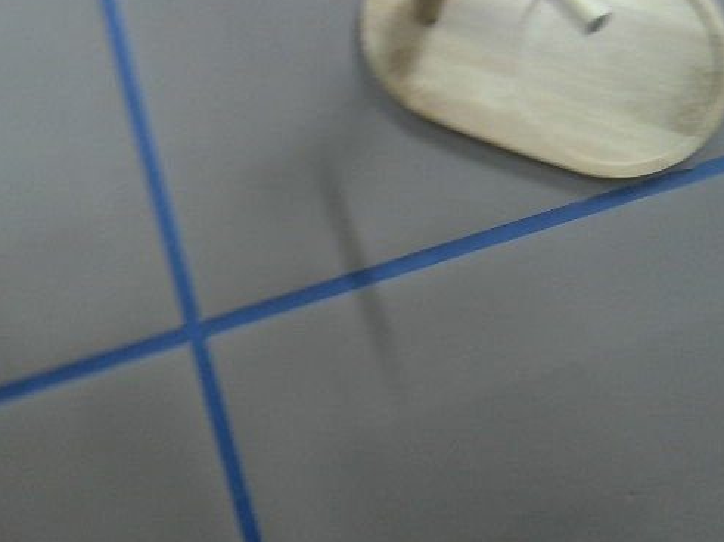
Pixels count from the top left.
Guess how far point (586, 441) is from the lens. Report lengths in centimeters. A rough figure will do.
39
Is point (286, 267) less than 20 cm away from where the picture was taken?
no
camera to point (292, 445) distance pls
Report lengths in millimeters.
383
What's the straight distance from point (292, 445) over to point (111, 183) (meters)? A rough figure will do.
0.18
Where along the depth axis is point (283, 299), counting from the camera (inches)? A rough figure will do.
15
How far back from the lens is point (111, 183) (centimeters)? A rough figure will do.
39
